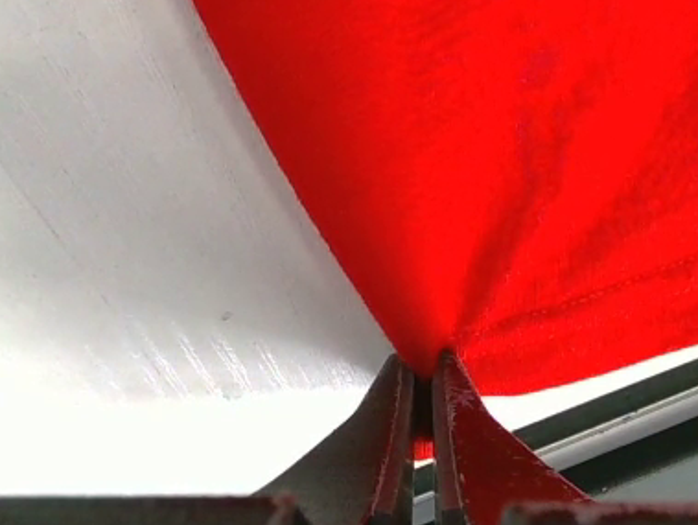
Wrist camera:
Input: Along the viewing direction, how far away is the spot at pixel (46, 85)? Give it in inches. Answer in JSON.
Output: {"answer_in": 4.3}
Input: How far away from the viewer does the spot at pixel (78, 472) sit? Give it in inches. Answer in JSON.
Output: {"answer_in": 6.2}
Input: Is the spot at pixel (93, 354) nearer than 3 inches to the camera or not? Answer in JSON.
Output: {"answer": false}
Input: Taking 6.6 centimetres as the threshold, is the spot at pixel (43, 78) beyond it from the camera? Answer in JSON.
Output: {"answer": true}
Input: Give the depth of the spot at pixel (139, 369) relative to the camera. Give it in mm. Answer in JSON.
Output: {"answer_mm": 144}
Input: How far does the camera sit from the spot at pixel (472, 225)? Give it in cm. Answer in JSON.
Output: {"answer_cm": 12.6}
